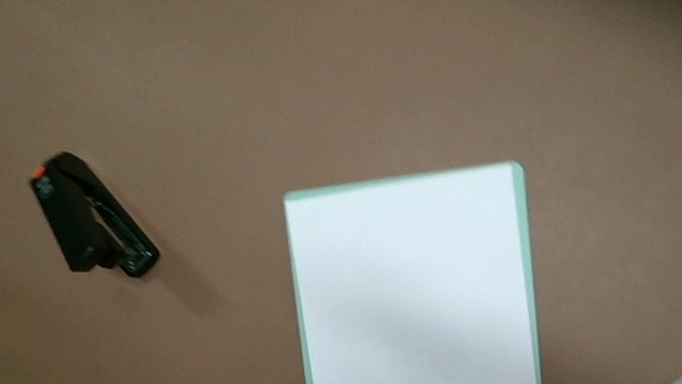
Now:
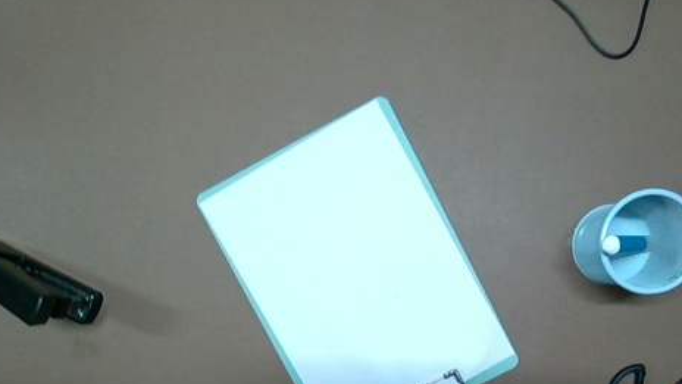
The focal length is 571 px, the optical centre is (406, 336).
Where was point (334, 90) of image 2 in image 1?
[470, 136]
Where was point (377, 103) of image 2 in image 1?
[509, 168]
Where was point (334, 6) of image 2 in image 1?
[506, 46]
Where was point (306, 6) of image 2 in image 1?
[476, 35]
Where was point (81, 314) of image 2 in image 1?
[132, 266]
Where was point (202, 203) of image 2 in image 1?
[288, 202]
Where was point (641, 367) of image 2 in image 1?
out of view
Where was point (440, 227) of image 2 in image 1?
[523, 325]
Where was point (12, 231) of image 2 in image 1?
[99, 157]
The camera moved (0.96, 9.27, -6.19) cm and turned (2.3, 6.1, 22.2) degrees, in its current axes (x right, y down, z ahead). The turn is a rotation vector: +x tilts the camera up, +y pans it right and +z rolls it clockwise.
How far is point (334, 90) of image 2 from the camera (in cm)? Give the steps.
Match in image 1: (470, 136)
Lens distortion: small
With the camera's turn undone = (470, 136) rotated by (-2.3, -6.1, -22.2) degrees = (335, 163)
Parallax in y = 163 − 90 = 73 px
Pixels from centre = 163 − 336 = -173 px
Depth = (focal length × move down − pixels from centre × move ahead) / parallax = (571 × 9.27 − (-173) × (-6.19)) / 73 = (5293.17 − 1070.87) / 73 = 4222.3 / 73 = 57.8 cm
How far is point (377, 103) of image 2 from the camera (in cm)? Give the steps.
Match in image 1: (509, 168)
Lens distortion: small
With the camera's turn undone = (509, 168) rotated by (-2.3, -6.1, -22.2) degrees = (383, 179)
Parallax in y = 179 − 103 = 76 px
Pixels from centre = 179 − 336 = -157 px
Depth = (focal length × move down − pixels from centre × move ahead) / parallax = (571 × 9.27 − (-157) × (-6.19)) / 76 = (5293.17 − 971.83) / 76 = 4321.34 / 76 = 56.9 cm
